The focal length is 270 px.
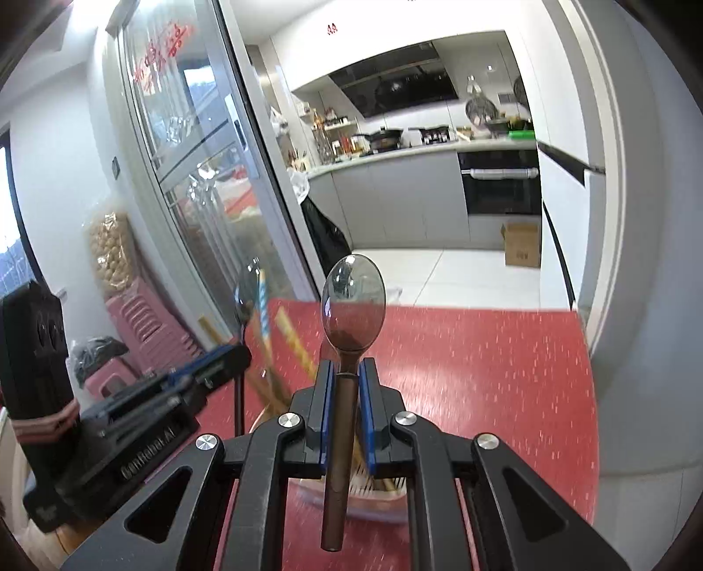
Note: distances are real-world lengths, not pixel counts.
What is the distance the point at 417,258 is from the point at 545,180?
1218mm

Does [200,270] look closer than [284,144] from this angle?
Yes

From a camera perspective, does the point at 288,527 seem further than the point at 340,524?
Yes

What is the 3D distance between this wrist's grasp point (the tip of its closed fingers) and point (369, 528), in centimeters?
23.8

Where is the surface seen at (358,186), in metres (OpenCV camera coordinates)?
(0.113, -0.911, 2.039)

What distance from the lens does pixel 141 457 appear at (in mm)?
69

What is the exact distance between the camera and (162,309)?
4.249 feet

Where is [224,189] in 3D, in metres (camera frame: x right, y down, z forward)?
(-0.361, -0.335, 0.708)

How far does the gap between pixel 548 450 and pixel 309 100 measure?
277.0cm

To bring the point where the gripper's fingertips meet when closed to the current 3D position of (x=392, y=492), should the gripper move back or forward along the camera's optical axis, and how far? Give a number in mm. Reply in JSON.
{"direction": "forward", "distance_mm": 22}

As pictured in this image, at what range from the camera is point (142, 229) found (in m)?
1.002

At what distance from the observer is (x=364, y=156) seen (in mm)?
1887

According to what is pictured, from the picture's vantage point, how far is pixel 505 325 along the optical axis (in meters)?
0.419

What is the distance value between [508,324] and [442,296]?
1.122 m

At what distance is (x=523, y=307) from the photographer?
3.923 feet

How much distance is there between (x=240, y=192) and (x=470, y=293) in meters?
1.297

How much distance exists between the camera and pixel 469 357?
39.3 centimetres

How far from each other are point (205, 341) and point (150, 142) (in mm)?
1063

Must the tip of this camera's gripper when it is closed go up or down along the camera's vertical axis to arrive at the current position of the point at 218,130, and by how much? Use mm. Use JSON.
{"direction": "up", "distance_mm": 466}

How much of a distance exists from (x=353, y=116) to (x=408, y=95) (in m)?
0.575

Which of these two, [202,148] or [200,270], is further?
[200,270]

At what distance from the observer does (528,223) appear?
143.7cm

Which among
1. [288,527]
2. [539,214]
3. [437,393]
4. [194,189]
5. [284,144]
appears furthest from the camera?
[284,144]

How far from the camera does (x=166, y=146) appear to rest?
69.1 centimetres

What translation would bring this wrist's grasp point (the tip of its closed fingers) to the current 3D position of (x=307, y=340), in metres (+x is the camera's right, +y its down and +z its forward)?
(-0.079, 0.047, 0.431)

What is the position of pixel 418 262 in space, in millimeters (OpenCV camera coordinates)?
(539, -274, 1914)

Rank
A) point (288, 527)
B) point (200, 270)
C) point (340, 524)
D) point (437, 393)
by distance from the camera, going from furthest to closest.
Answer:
point (200, 270)
point (437, 393)
point (288, 527)
point (340, 524)
